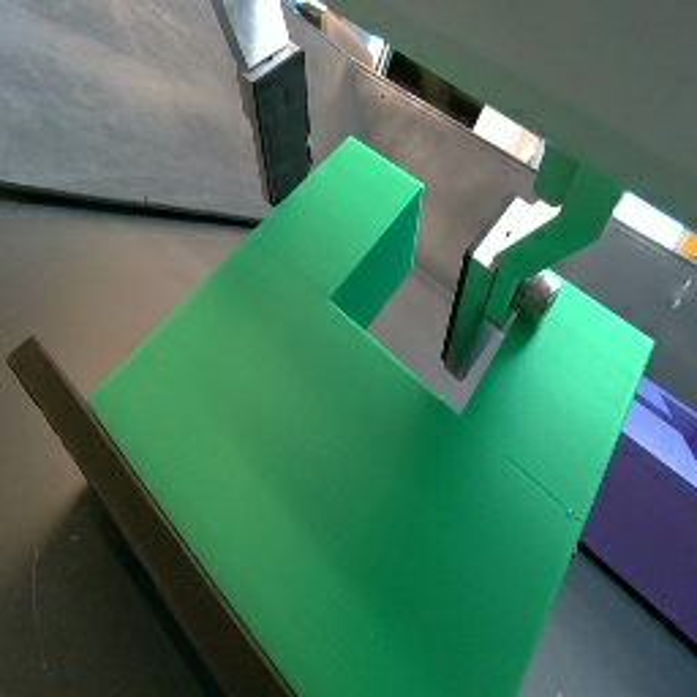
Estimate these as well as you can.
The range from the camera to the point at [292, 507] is 10 cm.
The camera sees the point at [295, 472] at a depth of 10 cm.
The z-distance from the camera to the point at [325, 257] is 13 cm.
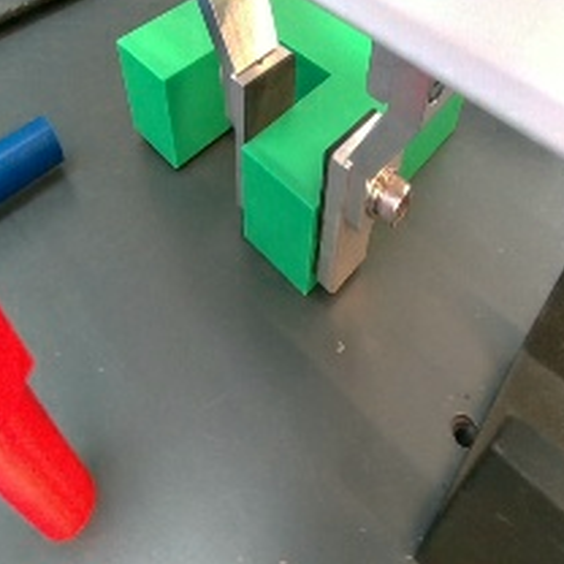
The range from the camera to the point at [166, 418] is 12 cm.
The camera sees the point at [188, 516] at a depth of 11 cm.
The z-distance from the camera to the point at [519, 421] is 7 cm.
